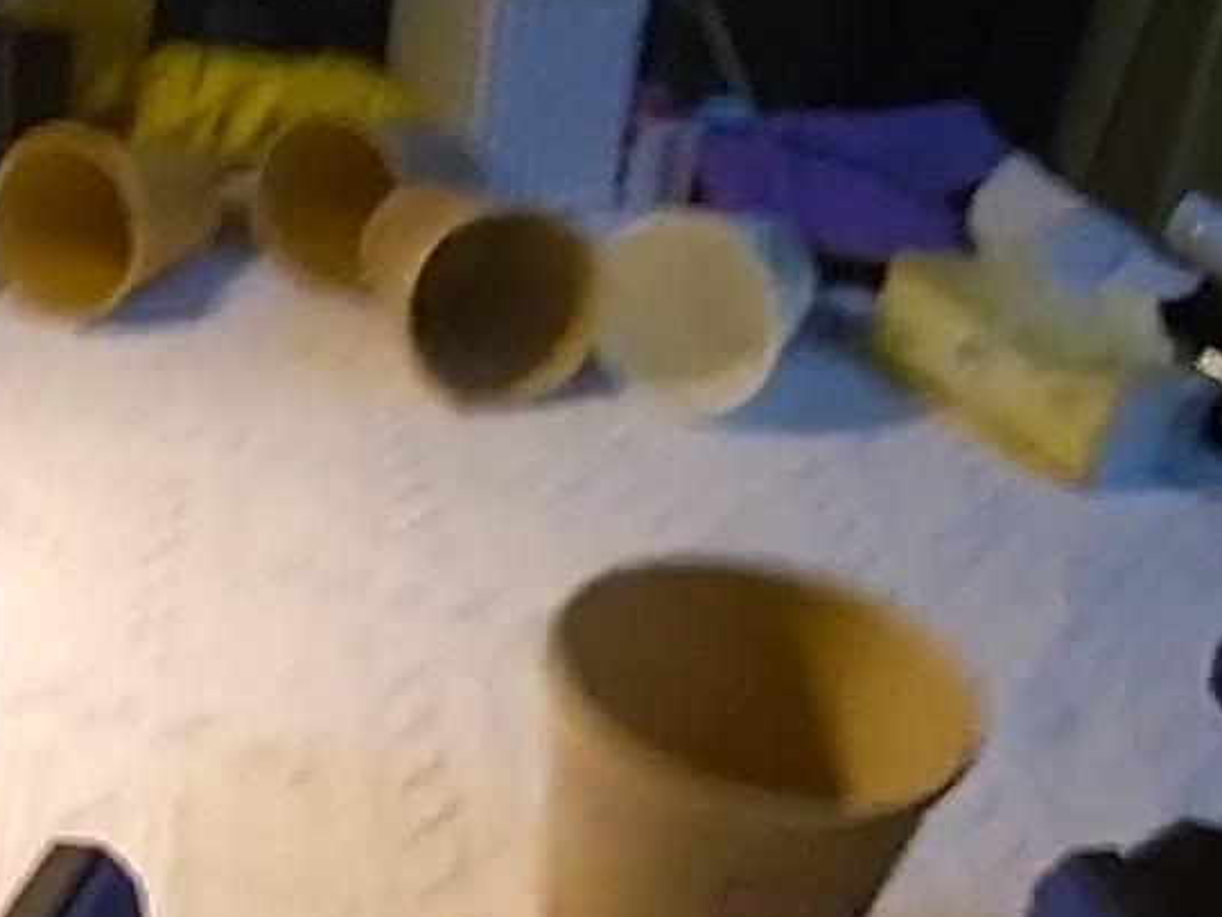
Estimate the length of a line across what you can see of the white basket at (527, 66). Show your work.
Actual size ~ 11.9 cm
Edge pixels: (391, 64), (633, 95)
Size in pixels = sqrt((633 - 391)**2 + (95 - 64)**2) = 244 px
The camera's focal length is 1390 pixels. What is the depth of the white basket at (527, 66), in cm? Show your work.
Depth = focal length * actual size / size in pixels = 1390 * 11.9 / 244 = 67.8 cm
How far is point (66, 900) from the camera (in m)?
0.103
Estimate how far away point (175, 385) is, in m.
0.458
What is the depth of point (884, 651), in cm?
24.7
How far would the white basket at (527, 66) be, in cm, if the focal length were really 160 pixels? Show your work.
Depth = focal length * actual size / size in pixels = 160 * 11.9 / 244 = 7.8 cm
